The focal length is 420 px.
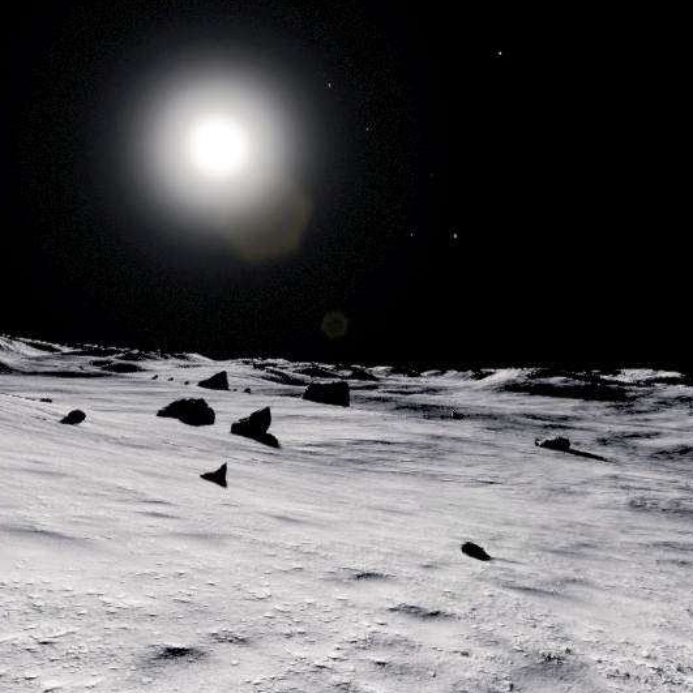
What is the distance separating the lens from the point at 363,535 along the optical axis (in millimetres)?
7260

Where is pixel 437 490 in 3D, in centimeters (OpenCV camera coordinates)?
(376, 597, 1648)

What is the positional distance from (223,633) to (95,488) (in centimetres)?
560

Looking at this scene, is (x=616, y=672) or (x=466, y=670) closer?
(x=466, y=670)

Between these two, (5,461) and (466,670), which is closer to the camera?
(466,670)

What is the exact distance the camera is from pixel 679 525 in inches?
564

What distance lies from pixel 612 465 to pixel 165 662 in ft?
124

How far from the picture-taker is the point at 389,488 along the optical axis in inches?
608

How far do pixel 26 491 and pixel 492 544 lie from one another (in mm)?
8438

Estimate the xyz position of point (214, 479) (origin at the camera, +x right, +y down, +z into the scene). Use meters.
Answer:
(-3.46, 3.62, 11.02)

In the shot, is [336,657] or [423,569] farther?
[423,569]

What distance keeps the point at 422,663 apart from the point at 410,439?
110 feet

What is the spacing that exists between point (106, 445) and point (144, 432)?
6755 millimetres

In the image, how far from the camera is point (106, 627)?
2.57 meters

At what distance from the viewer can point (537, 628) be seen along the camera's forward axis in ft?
12.8

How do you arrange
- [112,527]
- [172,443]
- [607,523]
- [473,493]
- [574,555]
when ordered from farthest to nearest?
[172,443] → [473,493] → [607,523] → [574,555] → [112,527]

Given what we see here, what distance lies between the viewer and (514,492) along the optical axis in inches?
707

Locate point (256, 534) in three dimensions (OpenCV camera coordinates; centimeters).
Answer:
(-129, 276, 592)

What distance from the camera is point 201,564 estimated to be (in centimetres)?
418

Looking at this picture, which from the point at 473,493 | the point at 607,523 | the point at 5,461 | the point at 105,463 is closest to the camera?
the point at 5,461

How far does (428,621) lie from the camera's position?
3.63 metres

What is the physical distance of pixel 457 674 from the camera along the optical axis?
2.76 m

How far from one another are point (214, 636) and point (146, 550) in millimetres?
2055
